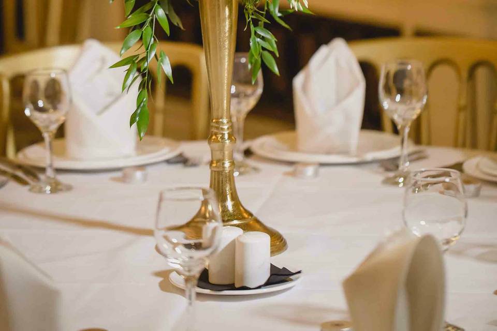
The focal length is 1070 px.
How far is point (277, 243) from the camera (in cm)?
133.4
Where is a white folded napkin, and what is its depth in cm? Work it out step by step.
Pixel: (99, 106)
Endpoints: (95, 40), (102, 157)
Size in the image = sqrt((102 - 95)^2 + (157 - 40)^2) = 117 px
Real size: about 18.6 cm
Depth = focal length * real size / size in the image = 1070 * 18.6 / 117 = 170.1 cm
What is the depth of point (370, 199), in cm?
154.8
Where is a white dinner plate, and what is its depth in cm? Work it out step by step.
Pixel: (64, 162)
Endpoints: (18, 160), (179, 151)
Size in the image = sqrt((179 - 18)^2 + (160 - 151)^2) = 161 px
Real size: about 26.2 cm
Depth = focal length * real size / size in the image = 1070 * 26.2 / 161 = 174.1 cm
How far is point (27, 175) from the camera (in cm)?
164.2
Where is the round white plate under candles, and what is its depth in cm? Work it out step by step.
Pixel: (263, 289)
Endpoints: (171, 283), (297, 283)
Size in the image = 297 - 171 = 126 px
Real size: about 14.4 cm
Depth = focal length * real size / size in the image = 1070 * 14.4 / 126 = 122.3 cm
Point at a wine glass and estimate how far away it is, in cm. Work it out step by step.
Pixel: (47, 116)
Endpoints: (46, 69), (49, 193)
Size in the image = sqrt((49 - 46)^2 + (193 - 69)^2) = 124 px
Real size: about 18.7 cm
Depth = focal length * real size / size in the image = 1070 * 18.7 / 124 = 161.4 cm
